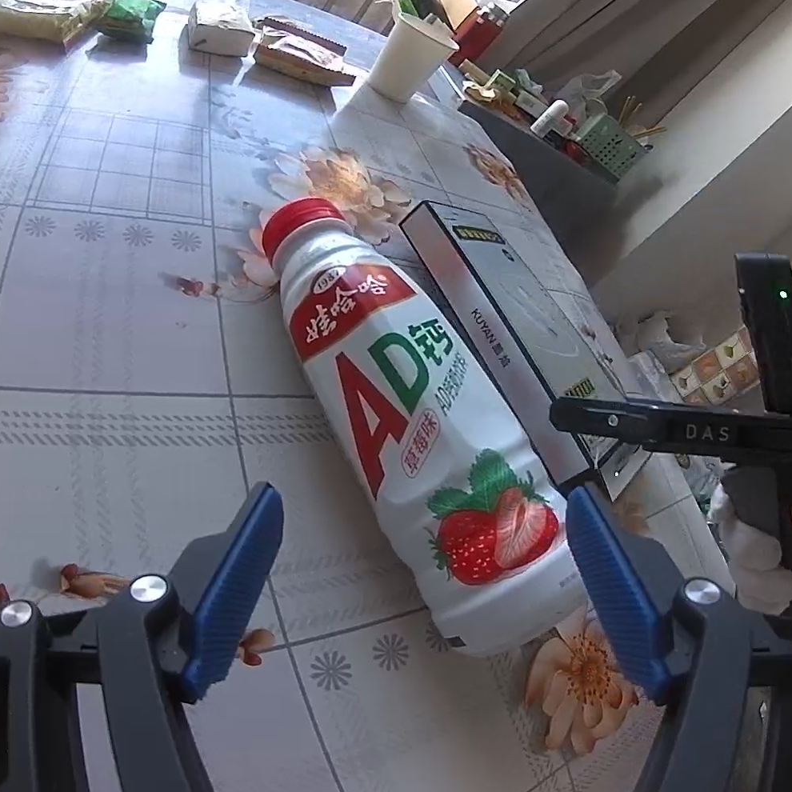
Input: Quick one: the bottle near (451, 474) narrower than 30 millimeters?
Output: No.
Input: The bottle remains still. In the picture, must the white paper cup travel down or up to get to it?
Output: down
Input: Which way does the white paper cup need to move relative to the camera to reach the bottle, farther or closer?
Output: closer
